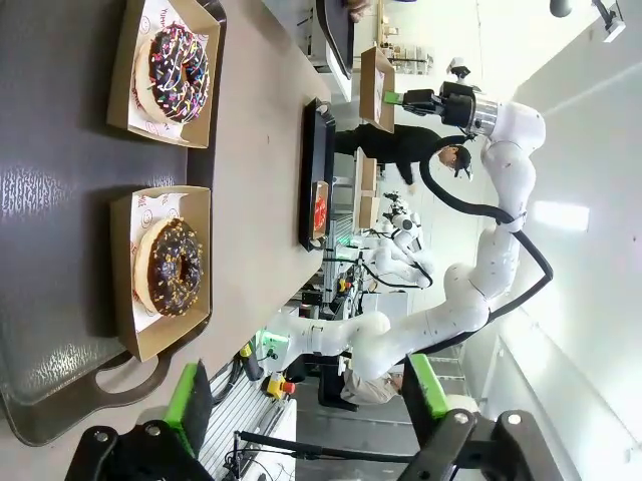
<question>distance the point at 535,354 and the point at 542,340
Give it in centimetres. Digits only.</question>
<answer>18.2</answer>
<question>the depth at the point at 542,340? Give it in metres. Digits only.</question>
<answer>2.842</answer>
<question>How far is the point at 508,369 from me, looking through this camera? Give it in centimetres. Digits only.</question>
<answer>350.2</answer>
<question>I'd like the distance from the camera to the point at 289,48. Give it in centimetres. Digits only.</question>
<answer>68.1</answer>
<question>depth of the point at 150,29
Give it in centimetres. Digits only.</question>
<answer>25.9</answer>
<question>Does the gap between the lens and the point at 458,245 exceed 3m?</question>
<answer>yes</answer>
